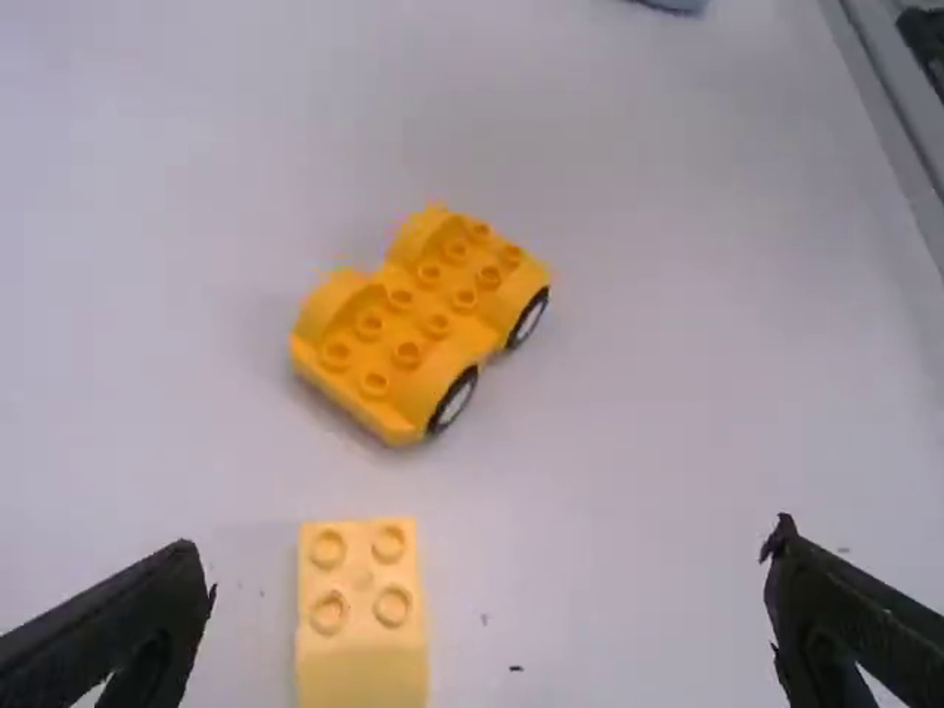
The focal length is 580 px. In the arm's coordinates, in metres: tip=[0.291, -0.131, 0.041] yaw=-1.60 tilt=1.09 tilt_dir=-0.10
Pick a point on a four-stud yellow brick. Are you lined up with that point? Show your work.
Four-stud yellow brick: at (362, 611)
Where the gripper would land if it went straight down: (444, 654)
Gap right in the image: about -0.023 m
Gap up in the image: about 0.005 m
Image right, in the arm's axes = (cos(yaw), sin(yaw)) = (cos(-1.60), sin(-1.60)) = (-0.029, -1.000)
Image up, in the arm's axes = (-sin(yaw), cos(yaw)) = (1.000, -0.029)
Move = gap right * image right + gap up * image up = -0.023 * (-0.029, -1.000) + 0.005 * (1.000, -0.029) = (0.006, 0.023) m
Target = tip + move = (0.291, -0.131) + (0.006, 0.023) = (0.297, -0.108) m
Length of the move = sqrt(0.006^2 + 0.023^2) = 0.024 m
Lined up (within 0.02 m)? 0.024 >= 0.02, so no
